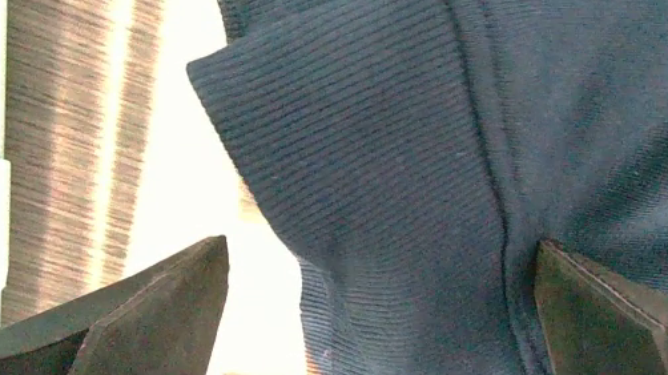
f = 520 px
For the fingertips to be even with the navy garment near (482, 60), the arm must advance 0.7 inches.
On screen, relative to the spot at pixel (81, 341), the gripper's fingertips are higher.
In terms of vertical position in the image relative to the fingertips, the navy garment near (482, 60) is further up.
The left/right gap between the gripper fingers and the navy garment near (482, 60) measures 1.0 inches right.
